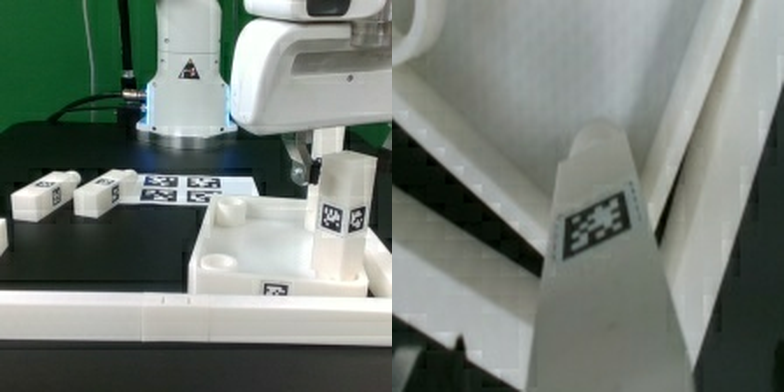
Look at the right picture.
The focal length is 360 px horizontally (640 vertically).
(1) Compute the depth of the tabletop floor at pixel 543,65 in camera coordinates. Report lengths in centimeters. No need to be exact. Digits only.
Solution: 18
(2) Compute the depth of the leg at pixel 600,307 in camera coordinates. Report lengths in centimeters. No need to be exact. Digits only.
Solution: 8
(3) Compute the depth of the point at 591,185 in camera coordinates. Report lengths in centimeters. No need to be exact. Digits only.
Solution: 13
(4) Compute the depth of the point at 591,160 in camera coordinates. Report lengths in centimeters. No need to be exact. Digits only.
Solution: 14
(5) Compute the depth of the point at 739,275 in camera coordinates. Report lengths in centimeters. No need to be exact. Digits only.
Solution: 20
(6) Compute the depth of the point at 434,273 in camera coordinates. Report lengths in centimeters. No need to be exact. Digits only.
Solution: 17
